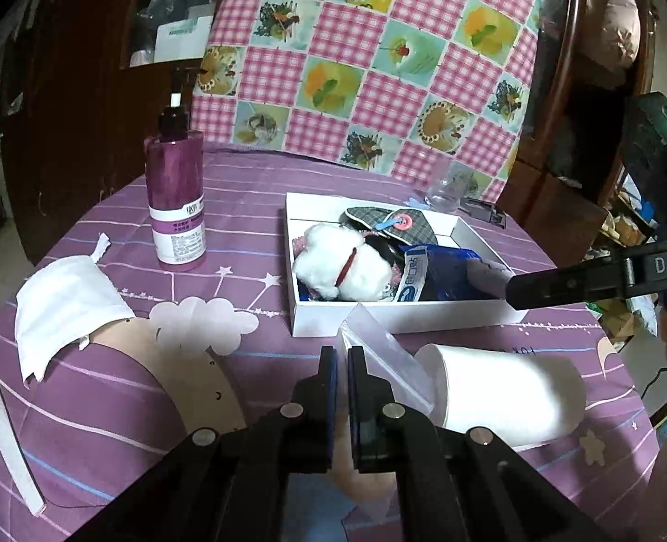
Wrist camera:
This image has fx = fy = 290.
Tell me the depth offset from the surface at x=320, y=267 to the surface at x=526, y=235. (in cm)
33.6
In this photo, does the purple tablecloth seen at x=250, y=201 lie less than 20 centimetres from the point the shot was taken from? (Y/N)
N
